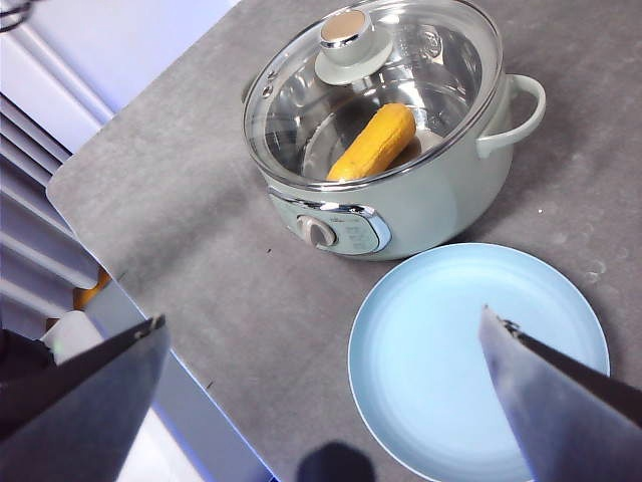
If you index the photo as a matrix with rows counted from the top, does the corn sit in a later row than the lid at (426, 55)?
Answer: yes
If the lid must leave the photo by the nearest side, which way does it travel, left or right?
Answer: right
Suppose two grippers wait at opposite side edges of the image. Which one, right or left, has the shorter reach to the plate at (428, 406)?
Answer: right
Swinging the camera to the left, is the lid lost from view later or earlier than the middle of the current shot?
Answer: earlier
